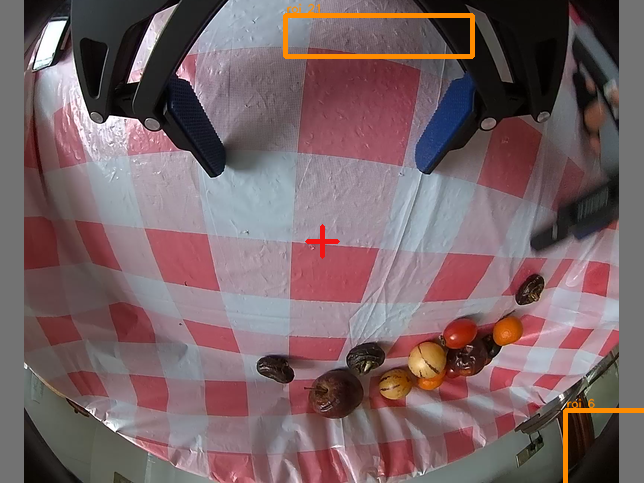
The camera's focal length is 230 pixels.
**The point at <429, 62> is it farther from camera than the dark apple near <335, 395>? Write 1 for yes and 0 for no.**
0

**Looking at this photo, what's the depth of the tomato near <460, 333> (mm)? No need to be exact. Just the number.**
187

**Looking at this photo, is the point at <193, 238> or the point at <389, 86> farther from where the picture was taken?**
point at <193, 238>

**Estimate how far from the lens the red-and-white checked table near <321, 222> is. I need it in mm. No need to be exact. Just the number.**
135

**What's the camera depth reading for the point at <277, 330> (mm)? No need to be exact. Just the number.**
200

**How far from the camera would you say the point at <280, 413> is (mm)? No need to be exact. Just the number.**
228

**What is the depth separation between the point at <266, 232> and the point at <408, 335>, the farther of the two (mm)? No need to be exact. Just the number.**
76

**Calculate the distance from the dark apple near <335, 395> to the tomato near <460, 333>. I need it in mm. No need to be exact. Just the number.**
152

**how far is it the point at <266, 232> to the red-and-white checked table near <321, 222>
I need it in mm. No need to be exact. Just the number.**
34

